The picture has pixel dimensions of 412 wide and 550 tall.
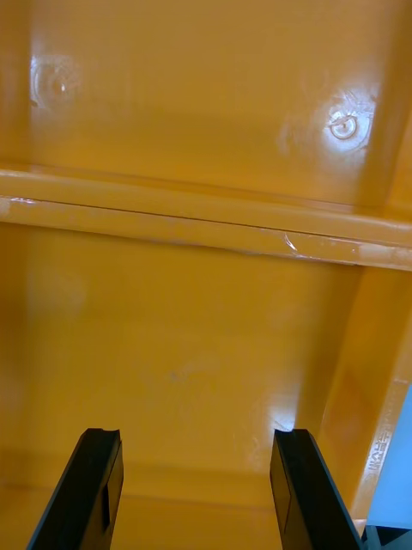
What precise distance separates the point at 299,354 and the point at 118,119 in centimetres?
23.9

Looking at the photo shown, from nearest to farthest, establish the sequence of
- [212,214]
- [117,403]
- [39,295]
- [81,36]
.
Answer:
[212,214]
[81,36]
[39,295]
[117,403]

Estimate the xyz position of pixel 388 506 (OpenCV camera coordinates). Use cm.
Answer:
(19.2, 23.4, 33.8)

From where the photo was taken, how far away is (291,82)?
0.790 ft

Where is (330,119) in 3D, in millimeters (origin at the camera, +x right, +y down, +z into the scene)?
(97, -115, 247)

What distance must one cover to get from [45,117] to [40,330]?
16.9 cm

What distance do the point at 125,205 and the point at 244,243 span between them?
7.4cm

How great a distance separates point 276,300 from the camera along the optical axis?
0.929 ft

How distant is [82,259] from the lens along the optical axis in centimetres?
27.2

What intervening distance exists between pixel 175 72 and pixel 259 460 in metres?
0.342

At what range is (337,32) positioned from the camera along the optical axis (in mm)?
232

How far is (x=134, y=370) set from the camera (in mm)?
298

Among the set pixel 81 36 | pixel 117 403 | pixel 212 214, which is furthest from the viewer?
pixel 117 403

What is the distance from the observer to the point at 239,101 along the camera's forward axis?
244 millimetres

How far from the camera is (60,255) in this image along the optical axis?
27.1 centimetres

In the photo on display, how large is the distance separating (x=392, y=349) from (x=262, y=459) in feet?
0.567

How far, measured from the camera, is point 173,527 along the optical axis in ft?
1.030

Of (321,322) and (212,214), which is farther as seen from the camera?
(321,322)

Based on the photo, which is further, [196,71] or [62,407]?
[62,407]

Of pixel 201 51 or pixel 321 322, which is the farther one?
pixel 321 322

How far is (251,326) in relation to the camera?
28.9 cm

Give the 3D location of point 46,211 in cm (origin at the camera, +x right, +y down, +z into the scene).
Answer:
(-8.9, -3.7, 19.9)

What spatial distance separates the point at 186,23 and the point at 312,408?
32.7 centimetres
